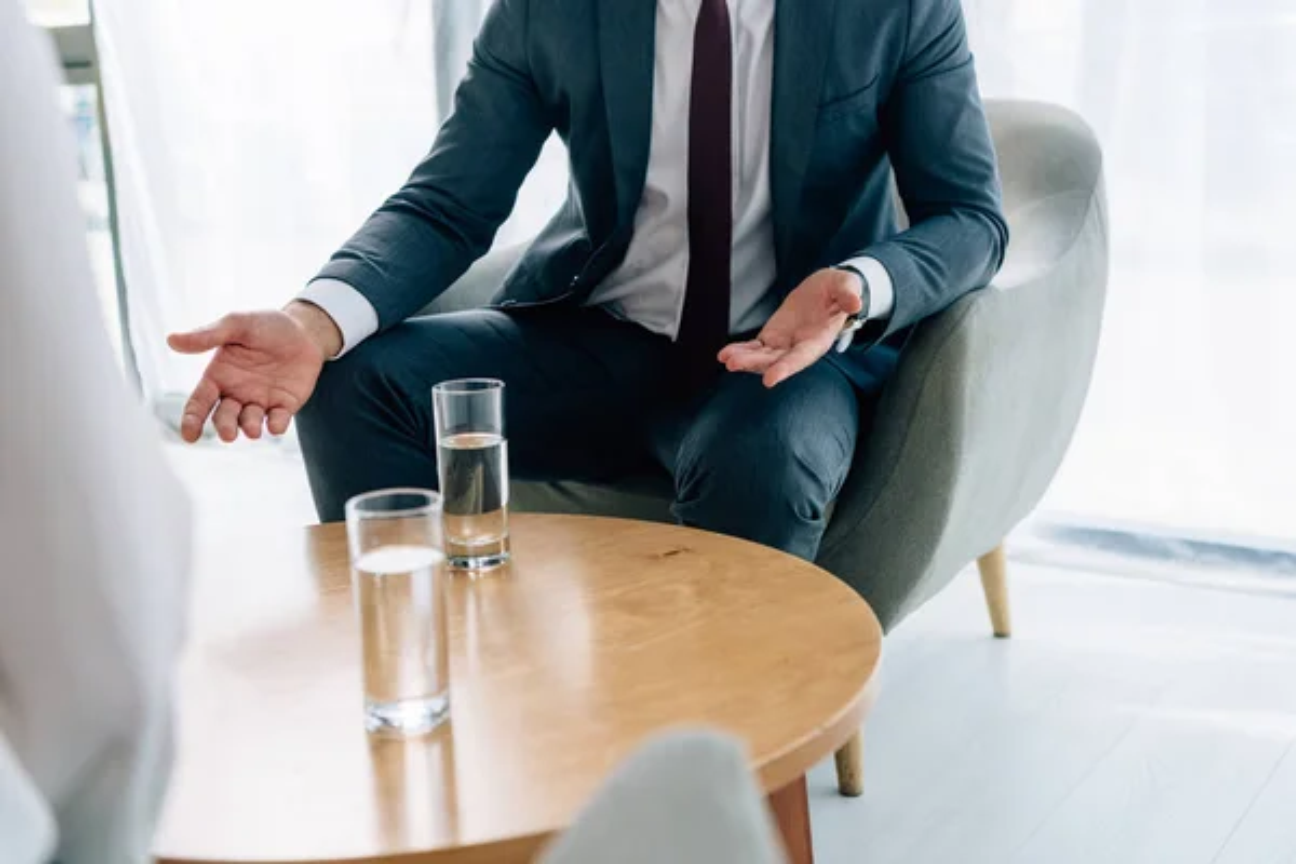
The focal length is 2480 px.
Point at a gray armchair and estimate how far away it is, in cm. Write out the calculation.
Pixel: (947, 392)
Opposite edges: (824, 567), (1102, 184)
Span in pixels = sqrt((1102 - 824)^2 + (567 - 184)^2) = 473 px
Actual span: about 45.1 cm
Distance from the camera = focal length * actual span / span in pixels = 2480 * 45.1 / 473 = 236.5 cm
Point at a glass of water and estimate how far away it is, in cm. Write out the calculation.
Pixel: (400, 608)
Opposite edges: (392, 489), (409, 733)
Span in pixels = sqrt((409 - 392)^2 + (733 - 489)^2) = 245 px
Actual span: about 16.7 cm
Distance from the camera = focal length * actual span / span in pixels = 2480 * 16.7 / 245 = 169.0 cm
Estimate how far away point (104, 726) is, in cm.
120.5
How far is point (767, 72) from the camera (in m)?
2.47
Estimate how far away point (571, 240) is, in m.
2.57
